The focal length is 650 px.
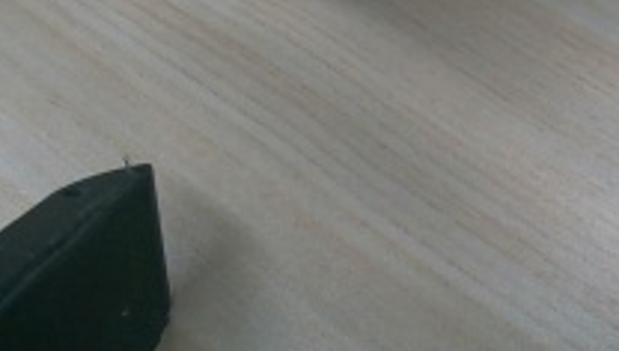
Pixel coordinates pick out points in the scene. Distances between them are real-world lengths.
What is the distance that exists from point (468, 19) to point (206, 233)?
60 mm

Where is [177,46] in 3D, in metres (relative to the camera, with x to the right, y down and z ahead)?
(-0.024, -0.024, 0.125)

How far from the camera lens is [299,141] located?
0.112 metres

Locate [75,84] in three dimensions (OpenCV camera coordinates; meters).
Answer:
(-0.041, -0.017, 0.125)

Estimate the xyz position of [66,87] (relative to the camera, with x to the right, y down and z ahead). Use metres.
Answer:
(-0.043, -0.016, 0.125)

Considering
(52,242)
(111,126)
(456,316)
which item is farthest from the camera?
(111,126)

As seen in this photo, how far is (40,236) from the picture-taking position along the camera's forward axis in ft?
0.229

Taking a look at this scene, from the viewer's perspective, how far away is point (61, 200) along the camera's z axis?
0.257ft

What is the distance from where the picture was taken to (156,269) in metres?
0.085

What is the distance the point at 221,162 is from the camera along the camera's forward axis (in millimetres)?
113

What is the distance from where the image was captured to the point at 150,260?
84 millimetres

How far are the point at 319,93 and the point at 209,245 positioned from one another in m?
0.032

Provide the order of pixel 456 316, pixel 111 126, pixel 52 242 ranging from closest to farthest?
pixel 52 242, pixel 456 316, pixel 111 126

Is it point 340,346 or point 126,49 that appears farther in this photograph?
point 126,49

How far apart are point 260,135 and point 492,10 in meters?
0.049

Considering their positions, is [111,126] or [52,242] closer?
[52,242]

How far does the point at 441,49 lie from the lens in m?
0.115

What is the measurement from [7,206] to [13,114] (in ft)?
0.059

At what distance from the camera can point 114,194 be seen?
0.077 metres

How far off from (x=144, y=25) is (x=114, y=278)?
0.066 m

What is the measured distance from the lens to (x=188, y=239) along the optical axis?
0.109 metres
